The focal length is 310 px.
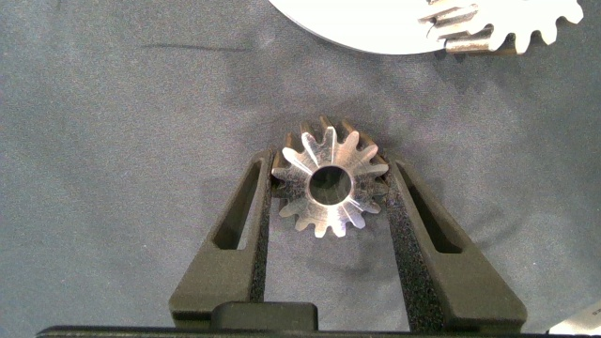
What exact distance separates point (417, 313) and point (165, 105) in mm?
115

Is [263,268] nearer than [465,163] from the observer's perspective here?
Yes

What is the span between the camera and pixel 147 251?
0.144 m

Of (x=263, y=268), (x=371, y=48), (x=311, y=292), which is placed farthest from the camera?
(x=311, y=292)

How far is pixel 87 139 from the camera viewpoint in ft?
0.414

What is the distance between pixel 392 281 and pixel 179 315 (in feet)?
0.399

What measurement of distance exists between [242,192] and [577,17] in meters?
0.112

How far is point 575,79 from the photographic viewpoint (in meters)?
0.129

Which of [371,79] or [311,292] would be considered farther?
[311,292]

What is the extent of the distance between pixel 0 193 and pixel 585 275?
0.289m

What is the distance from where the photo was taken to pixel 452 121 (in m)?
0.132

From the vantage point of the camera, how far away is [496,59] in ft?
0.408

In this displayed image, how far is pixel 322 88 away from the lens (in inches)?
4.87

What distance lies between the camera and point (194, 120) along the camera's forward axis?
12.6 centimetres

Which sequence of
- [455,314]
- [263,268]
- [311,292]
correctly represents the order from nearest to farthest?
[455,314]
[263,268]
[311,292]

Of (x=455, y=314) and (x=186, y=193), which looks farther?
(x=186, y=193)

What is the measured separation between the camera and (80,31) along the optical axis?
0.372 feet

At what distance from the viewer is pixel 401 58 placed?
0.400ft

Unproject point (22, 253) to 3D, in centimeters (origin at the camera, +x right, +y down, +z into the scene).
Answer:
(-13.0, 3.9, 14.1)

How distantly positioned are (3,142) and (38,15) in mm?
54

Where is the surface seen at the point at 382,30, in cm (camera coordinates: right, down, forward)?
(3.0, -5.0, 11.0)

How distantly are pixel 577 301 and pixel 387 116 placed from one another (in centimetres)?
15.7

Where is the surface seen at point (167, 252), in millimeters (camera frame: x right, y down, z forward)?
(-63, 40, 145)
